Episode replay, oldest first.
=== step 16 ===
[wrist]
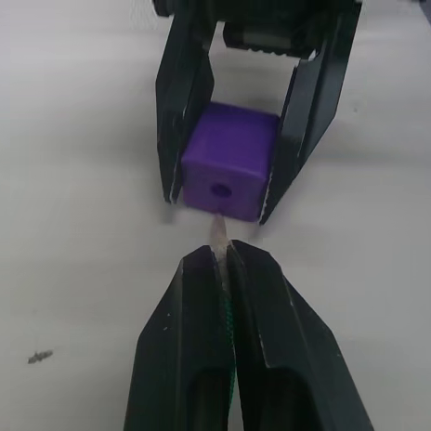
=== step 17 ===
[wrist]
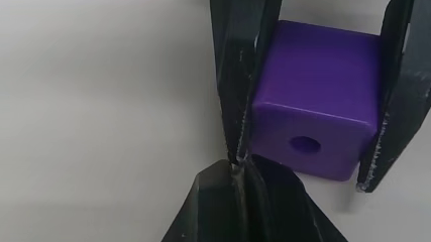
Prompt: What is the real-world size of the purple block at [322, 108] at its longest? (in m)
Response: 0.039 meters

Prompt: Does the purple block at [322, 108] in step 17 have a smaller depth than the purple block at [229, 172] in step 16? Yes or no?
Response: yes

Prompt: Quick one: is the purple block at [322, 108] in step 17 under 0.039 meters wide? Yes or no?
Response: yes

